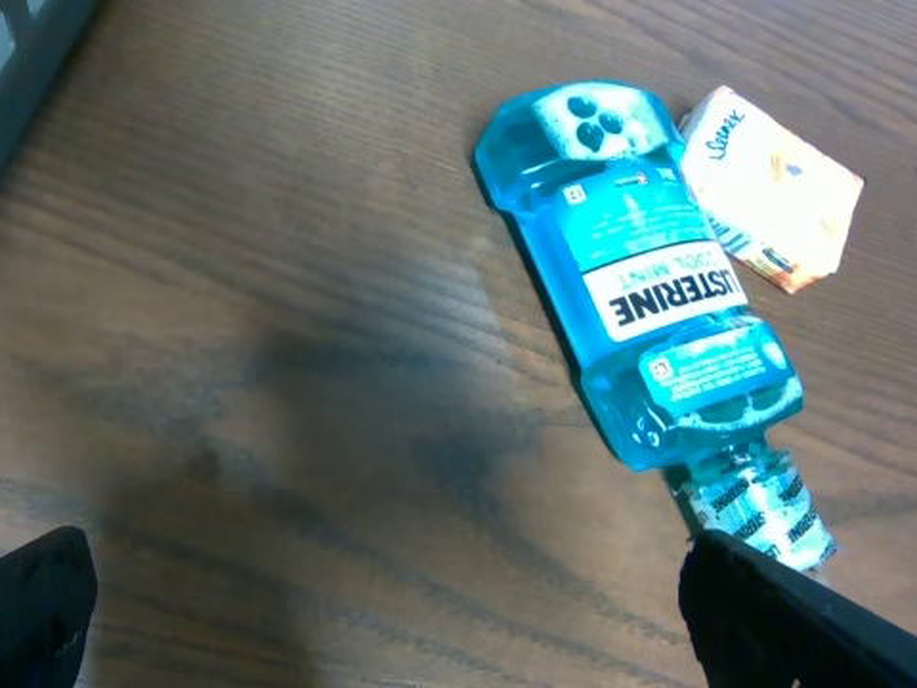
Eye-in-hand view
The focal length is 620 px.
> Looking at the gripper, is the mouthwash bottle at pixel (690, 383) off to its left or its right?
right
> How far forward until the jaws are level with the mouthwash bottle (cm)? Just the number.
9.2
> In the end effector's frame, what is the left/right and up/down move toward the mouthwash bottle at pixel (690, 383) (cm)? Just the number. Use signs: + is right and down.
9.4, 2.0
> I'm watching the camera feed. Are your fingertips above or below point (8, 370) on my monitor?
below
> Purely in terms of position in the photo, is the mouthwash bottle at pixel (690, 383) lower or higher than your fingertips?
higher
